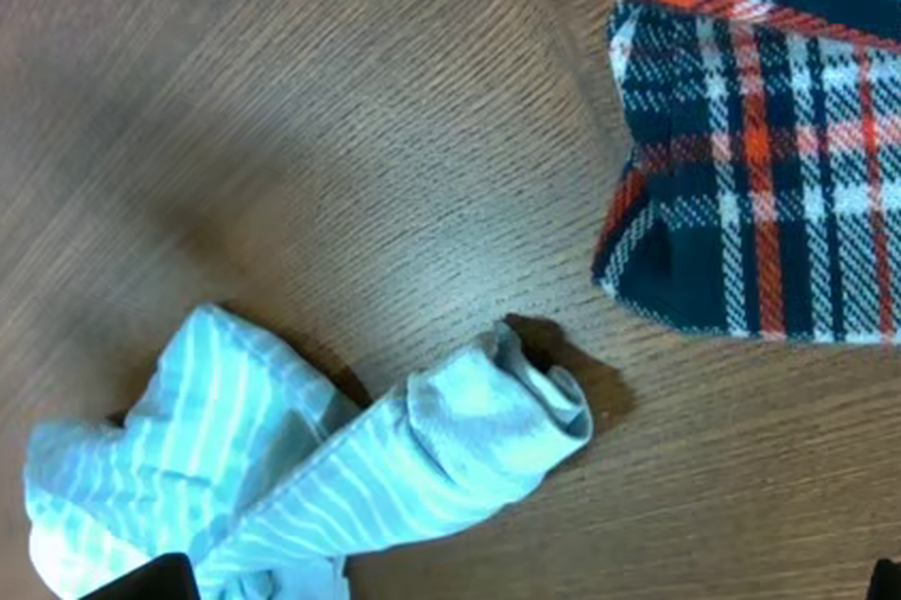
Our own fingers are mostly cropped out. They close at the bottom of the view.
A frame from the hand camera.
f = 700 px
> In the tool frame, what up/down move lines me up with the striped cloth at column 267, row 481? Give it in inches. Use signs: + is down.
3.0
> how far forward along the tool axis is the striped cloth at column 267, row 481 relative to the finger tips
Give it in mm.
128
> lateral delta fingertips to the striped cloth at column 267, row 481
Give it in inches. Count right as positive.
-3.9
